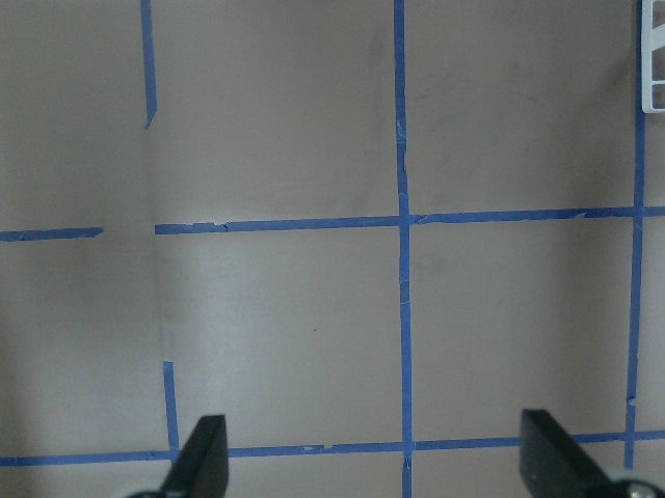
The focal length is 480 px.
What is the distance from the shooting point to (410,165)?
1.578 ft

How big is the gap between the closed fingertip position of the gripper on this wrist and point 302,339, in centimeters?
34.4

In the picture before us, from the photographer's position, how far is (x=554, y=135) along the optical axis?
1.571 ft

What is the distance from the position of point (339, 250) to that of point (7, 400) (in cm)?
38.2

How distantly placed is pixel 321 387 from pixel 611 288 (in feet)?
1.036

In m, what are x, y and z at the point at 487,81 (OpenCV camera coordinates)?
(0.150, -0.164, 0.473)

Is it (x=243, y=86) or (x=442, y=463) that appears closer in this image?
(x=243, y=86)

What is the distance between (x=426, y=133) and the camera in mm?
478

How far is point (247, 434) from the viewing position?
509 mm

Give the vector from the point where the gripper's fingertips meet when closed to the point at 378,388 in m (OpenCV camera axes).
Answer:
(0.034, 0.088, 0.345)

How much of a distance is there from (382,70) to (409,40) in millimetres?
38

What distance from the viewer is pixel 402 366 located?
0.503m

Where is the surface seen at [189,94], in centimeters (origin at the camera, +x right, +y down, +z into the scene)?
(-14.1, -15.1, 47.2)

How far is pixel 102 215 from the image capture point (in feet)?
1.585

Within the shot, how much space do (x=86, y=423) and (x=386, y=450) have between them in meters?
0.316

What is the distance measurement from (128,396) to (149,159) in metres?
0.247

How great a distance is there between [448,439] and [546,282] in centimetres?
19.4

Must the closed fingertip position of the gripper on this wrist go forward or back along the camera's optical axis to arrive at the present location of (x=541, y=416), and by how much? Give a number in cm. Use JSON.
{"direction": "back", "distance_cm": 2.2}

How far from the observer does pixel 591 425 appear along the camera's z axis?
51.2 centimetres

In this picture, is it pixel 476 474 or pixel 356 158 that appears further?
pixel 476 474

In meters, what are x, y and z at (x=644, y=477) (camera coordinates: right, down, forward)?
(0.335, 0.248, 0.518)

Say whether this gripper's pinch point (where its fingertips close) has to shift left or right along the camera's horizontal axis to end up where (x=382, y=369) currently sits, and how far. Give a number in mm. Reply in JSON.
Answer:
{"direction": "right", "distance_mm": 38}

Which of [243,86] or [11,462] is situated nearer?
[243,86]

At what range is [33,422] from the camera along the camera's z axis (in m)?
0.506

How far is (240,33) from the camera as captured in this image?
46.6 centimetres
